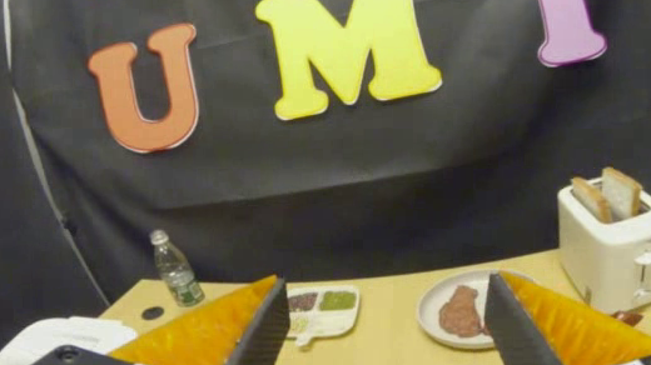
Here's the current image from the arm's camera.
How far away does the white toaster near 616,245 sit from the point where this was shot? Around 41.1 cm
Distance from camera to point 343,183: does it exceed 40 cm? Write 1 for yes and 0 for no. 1
how far past point 611,216 is point 619,109, depth-wise Around 18.8 cm
Which one is less deep in the scene, point 74,70 or point 645,99? Point 645,99
Give the depth of point 194,193 relative to the camera. Around 92.1 cm
